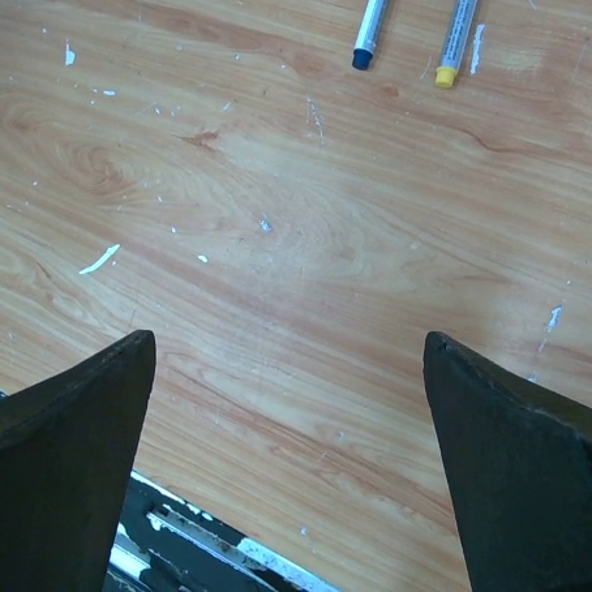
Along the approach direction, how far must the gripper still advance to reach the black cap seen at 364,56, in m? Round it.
about 0.18 m
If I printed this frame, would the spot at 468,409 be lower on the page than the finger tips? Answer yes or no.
yes
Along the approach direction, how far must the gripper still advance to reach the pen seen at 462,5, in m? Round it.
about 0.19 m
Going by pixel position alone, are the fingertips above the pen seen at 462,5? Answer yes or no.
no
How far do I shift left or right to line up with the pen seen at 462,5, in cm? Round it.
right 9 cm
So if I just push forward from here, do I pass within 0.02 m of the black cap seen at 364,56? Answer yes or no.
no
